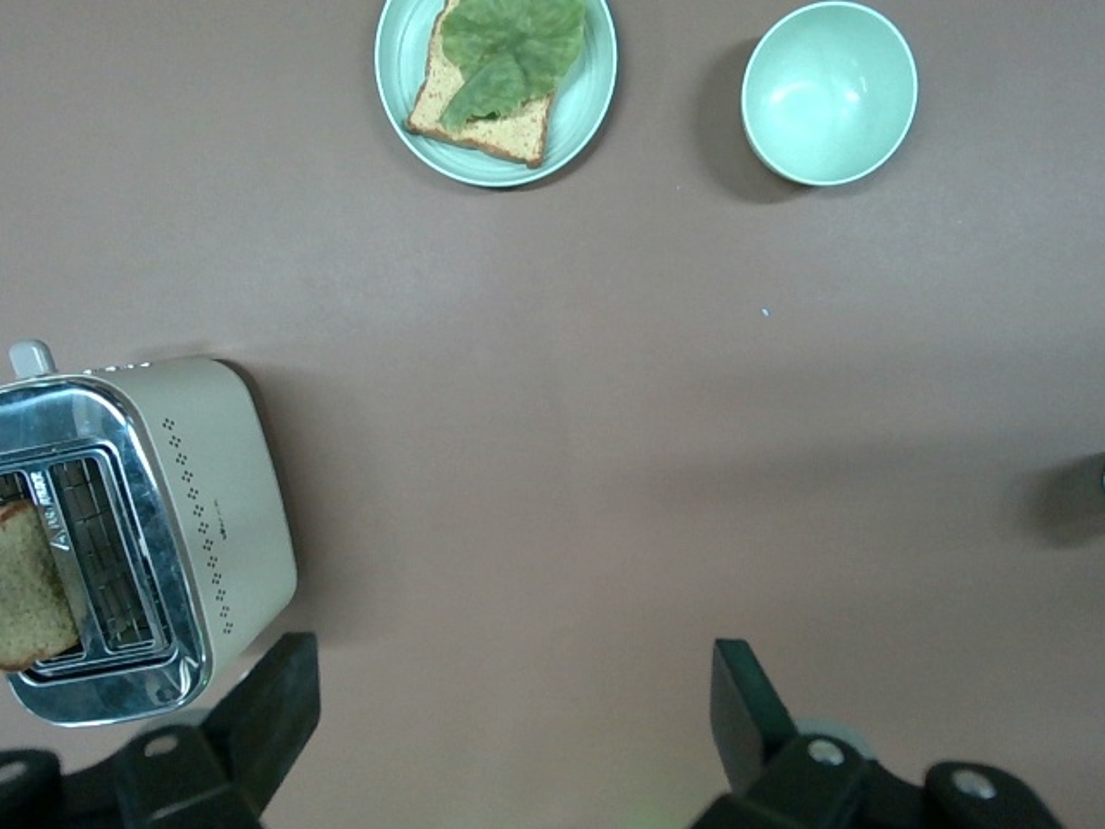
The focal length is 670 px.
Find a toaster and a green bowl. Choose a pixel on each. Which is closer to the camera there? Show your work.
Toaster: pixel (156, 518), depth ≈ 45.0 cm
Green bowl: pixel (829, 92), depth ≈ 55.3 cm
Compare the depths: 45.0 < 55.3
Closer to the camera: toaster
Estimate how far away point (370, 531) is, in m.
0.638
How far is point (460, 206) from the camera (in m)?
0.587
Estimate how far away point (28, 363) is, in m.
0.484
